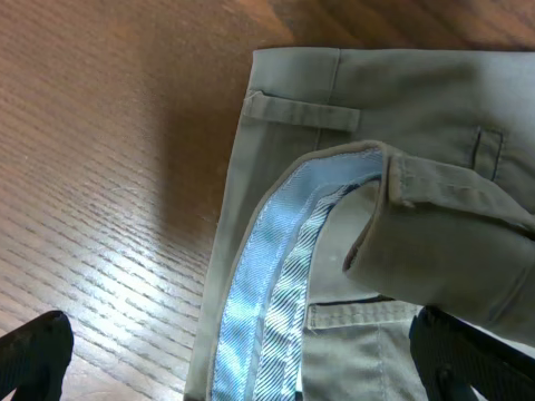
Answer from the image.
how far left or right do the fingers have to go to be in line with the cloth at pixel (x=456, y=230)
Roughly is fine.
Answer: right by 0.06 m
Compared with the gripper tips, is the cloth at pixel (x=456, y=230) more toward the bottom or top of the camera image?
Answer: top
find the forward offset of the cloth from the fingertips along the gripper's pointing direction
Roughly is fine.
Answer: 0.01 m
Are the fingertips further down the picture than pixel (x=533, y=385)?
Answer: no
